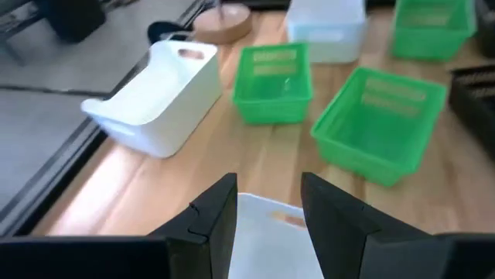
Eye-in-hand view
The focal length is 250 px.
Operator: Is the green basket near 372,129 sitting left or right of the fingertips?
Robot: Right, no doubt.
Operator: Is the white basket near 160,130 sitting left or right of the fingertips?
Robot: Left, no doubt.
Operator: Is the black basket near 472,100 sitting left or right of the fingertips?
Robot: Right, no doubt.
Operator: Would the hand remain short of the white basket near 160,130 following a 10 cm forward move along its axis?
Robot: Yes
Operator: How far should I advance the hand so its fingertips are level with the black basket near 472,100? In cm, please.
Robot: Still 21.8 cm.
